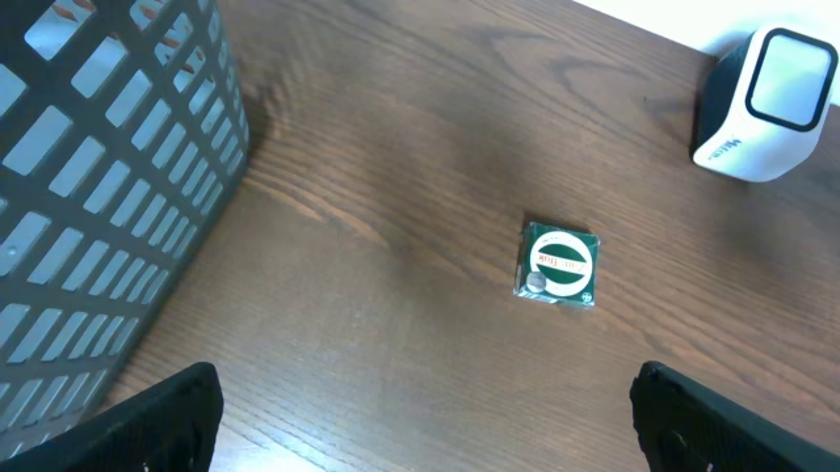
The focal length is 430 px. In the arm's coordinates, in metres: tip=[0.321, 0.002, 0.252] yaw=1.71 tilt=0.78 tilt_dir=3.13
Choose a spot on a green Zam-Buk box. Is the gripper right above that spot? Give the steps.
Green Zam-Buk box: pixel (558, 251)
Where the gripper would land: (373, 378)
Error right in the picture ≈ 0.152 m
Error up in the picture ≈ 0.105 m
Picture right, in the arm's axes = (cos(yaw), sin(yaw)) = (cos(1.71), sin(1.71)) = (-0.139, 0.990)
Picture up, in the arm's axes = (-sin(yaw), cos(yaw)) = (-0.990, -0.139)
Move = error right × picture right + error up × picture up = 0.152 × (-0.139, 0.990) + 0.105 × (-0.990, -0.139) = (-0.125, 0.136) m
New position = tip + move = (0.321, 0.002) + (-0.125, 0.136) = (0.196, 0.138) m
Distance to move = √((-0.125)² + 0.136²) = 0.185 m
Lined up (within 0.02 m)? 0.185 ≥ 0.02, so no
